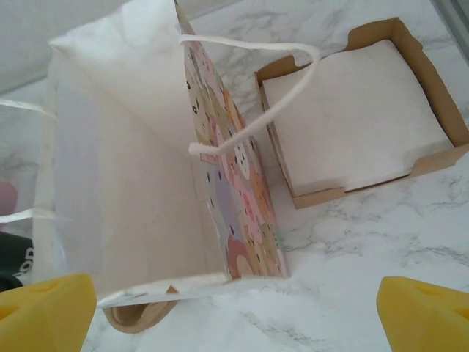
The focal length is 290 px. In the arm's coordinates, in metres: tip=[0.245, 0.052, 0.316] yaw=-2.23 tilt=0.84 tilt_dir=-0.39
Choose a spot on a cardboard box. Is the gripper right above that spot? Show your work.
Cardboard box: at (391, 28)
Going straight down, the gripper lands at: (303, 290)
Offset right in the image ~ 0.150 m
Offset up in the image ~ 0.340 m
Image right, in the arm's axes = (cos(yaw), sin(yaw)) = (cos(-2.23), sin(-2.23)) = (-0.612, -0.790)
Image up, in the arm's axes = (-sin(yaw), cos(yaw)) = (0.790, -0.612)
Move = offset right * image right + offset up * image up = 0.150 * (-0.612, -0.790) + 0.340 * (0.790, -0.612) = (0.177, -0.327) m
Goal = tip + move = (0.245, 0.052) + (0.177, -0.327) = (0.422, -0.275) m
Length of the move = sqrt(0.177**2 + (-0.327)**2) = 0.372 m
Lined up (within 0.02 m)? 0.372 >= 0.02, so no
